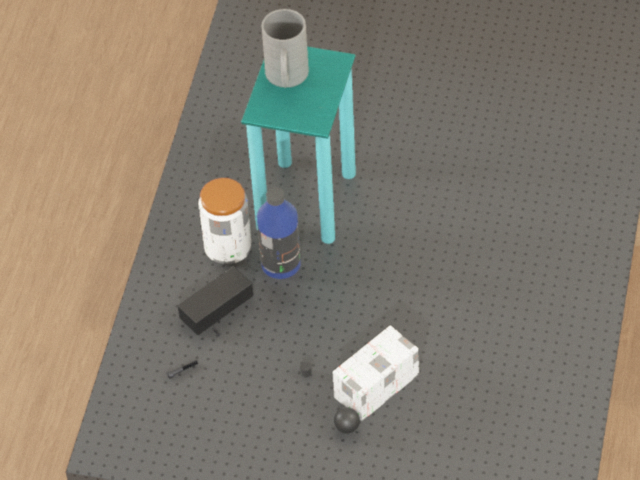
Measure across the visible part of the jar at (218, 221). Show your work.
True size ≈ 7.8 cm
Opposite edges: (202, 223), (248, 218)
Apparent size = √((248 - 202)² + (223 - 218)²) = 46 px
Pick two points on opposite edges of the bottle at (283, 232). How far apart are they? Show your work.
True size ≈ 6.7 cm
Opposite edges: (258, 234), (298, 231)
Apparent size = √((298 - 258)² + (234 - 231)²) = 40 px
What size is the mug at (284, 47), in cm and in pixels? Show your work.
True size ≈ 12.9 cm
Opposite edges: (282, 9), (287, 86)
Apparent size = √((287 - 282)² + (86 - 9)²) = 77 px
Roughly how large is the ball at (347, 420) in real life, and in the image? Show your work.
True size ≈ 4.2 cm
Opposite edges: (347, 407), (347, 433)
Apparent size = 433 - 407 = 26 px
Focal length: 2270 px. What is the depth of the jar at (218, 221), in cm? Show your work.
Depth = focal length × true size / apparent size = 2270 × 7.8 / 46 = 384.9 cm
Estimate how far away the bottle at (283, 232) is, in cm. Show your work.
Depth = focal length × true size / apparent size = 2270 × 6.7 / 40 = 380.2 cm
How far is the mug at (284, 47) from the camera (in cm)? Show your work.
Depth = focal length × true size / apparent size = 2270 × 12.9 / 77 = 380.3 cm
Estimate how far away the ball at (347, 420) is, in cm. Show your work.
Depth = focal length × true size / apparent size = 2270 × 4.2 / 26 = 366.7 cm
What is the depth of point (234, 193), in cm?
382.4
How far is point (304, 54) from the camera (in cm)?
372.9
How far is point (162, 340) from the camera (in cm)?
382.1
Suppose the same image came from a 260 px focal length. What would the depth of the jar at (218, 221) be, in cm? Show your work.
Depth = focal length × true size / apparent size = 260 × 7.8 / 46 = 44.1 cm
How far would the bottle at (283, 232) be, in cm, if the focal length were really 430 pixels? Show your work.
Depth = focal length × true size / apparent size = 430 × 6.7 / 40 = 72.0 cm
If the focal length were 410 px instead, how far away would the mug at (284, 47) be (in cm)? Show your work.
Depth = focal length × true size / apparent size = 410 × 12.9 / 77 = 68.7 cm
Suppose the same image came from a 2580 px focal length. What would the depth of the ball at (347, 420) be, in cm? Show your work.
Depth = focal length × true size / apparent size = 2580 × 4.2 / 26 = 416.8 cm
